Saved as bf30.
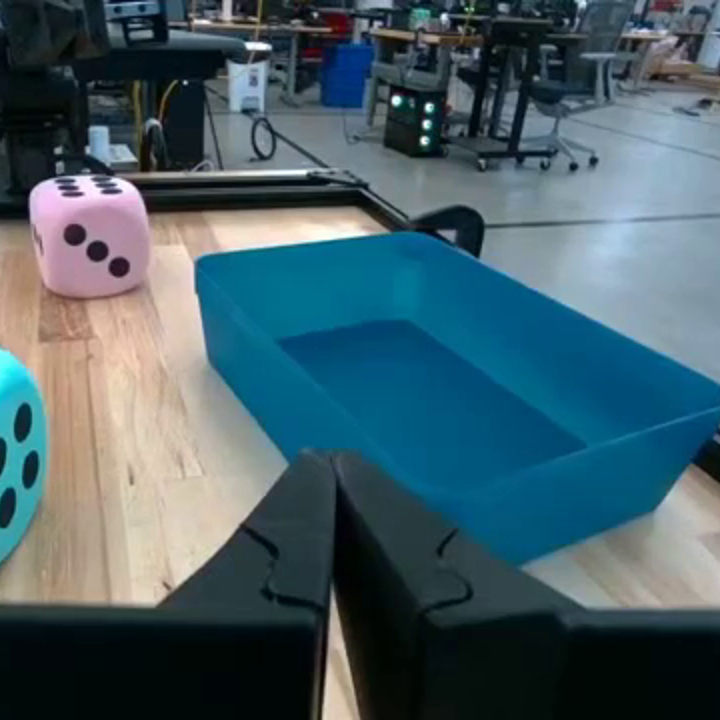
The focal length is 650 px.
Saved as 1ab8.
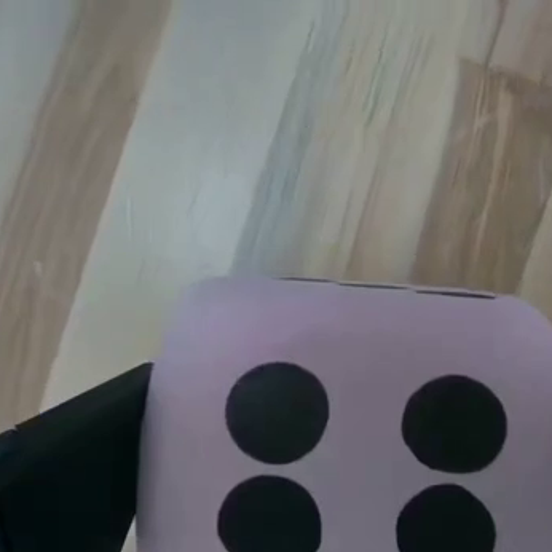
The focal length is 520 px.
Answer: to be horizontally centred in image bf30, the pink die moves right.
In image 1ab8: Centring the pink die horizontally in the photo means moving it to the left.
